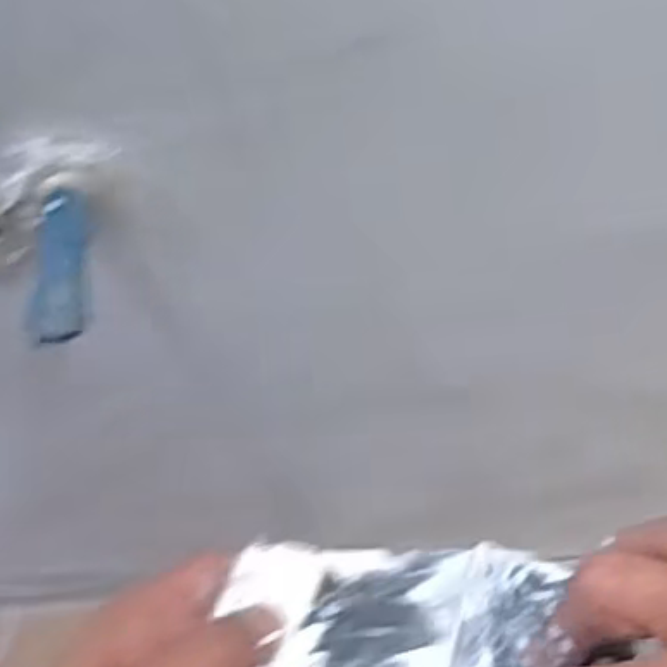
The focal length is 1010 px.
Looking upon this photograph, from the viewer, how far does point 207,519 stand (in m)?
0.75

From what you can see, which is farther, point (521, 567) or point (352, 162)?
point (352, 162)

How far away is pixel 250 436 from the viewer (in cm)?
76.3

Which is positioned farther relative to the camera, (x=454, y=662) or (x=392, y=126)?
(x=392, y=126)

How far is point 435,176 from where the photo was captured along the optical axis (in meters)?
0.77

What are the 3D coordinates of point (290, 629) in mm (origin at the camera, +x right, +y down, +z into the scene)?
(-15, 101, 345)

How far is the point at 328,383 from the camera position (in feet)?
2.54

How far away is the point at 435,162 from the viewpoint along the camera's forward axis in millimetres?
773

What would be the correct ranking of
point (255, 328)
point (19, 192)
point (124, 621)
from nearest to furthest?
1. point (124, 621)
2. point (19, 192)
3. point (255, 328)

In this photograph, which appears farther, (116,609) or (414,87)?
(414,87)

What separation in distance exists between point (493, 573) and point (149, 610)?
117mm

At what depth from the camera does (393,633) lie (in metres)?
0.34

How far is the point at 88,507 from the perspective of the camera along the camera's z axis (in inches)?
28.66

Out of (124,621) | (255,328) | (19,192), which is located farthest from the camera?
(255,328)

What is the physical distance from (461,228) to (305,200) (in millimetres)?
126

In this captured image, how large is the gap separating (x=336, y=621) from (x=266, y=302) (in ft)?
1.39

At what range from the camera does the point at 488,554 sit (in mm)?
355

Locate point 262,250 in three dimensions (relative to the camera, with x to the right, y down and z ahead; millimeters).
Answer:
(-52, -61, 745)

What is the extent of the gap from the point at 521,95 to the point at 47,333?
1.497 ft

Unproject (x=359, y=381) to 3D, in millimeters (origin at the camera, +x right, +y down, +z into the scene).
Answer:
(20, 37, 781)

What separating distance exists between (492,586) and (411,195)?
47.1 centimetres

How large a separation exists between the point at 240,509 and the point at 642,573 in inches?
20.87

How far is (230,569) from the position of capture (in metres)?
0.36
